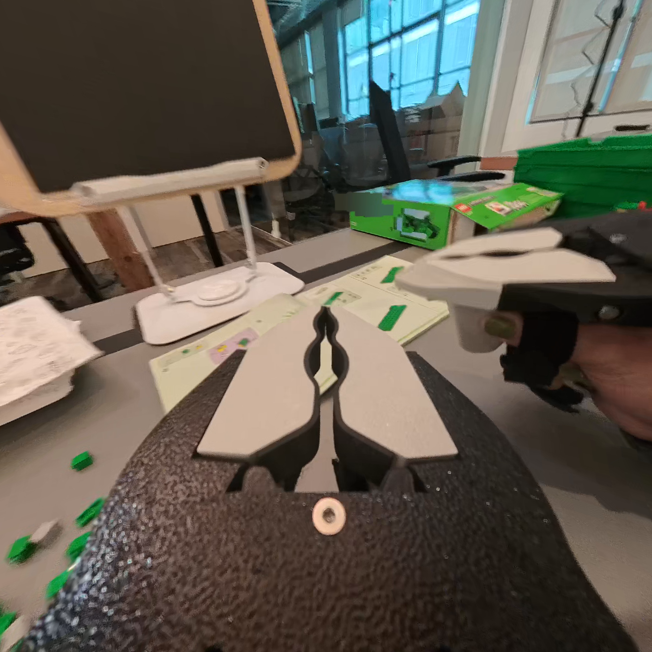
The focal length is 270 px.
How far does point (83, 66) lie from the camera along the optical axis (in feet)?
0.87

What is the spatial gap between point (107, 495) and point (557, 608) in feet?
0.81

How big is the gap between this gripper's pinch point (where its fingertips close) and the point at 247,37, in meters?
0.40

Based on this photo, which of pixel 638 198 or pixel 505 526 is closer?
pixel 505 526

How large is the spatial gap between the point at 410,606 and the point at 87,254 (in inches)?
157.89

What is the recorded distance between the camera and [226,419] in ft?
0.23

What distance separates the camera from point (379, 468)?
0.225 ft

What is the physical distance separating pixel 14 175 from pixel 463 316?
406mm

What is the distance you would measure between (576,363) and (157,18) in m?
0.48

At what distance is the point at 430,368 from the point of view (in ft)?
0.29

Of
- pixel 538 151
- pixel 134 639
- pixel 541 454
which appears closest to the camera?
pixel 134 639

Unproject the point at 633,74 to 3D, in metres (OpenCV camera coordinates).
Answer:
(2.923, -2.388, 2.598)

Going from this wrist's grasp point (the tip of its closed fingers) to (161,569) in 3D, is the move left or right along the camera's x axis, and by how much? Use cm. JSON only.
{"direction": "left", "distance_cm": 2.6}

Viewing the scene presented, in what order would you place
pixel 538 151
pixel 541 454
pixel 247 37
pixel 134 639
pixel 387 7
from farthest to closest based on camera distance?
pixel 387 7, pixel 538 151, pixel 247 37, pixel 541 454, pixel 134 639

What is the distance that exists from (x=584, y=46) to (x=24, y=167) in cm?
465.0

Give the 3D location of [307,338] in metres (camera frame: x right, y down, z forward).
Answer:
(-0.007, 0.005, 0.102)

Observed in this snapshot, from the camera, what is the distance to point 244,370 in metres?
0.09

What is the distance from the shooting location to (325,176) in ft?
10.20

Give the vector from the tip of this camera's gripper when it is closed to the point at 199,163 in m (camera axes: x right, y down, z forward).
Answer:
(-0.151, -0.185, 0.182)

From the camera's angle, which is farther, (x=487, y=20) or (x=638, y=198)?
(x=487, y=20)

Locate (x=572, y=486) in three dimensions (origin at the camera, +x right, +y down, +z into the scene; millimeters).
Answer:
(146, 95, 162)

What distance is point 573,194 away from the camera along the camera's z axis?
0.47 metres

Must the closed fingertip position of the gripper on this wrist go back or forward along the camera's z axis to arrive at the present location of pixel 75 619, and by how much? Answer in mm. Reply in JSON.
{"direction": "back", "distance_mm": 103}

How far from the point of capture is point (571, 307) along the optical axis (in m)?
0.11

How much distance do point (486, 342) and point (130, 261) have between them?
99.19 inches

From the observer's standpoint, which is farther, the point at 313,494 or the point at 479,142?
the point at 479,142

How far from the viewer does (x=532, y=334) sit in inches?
5.32
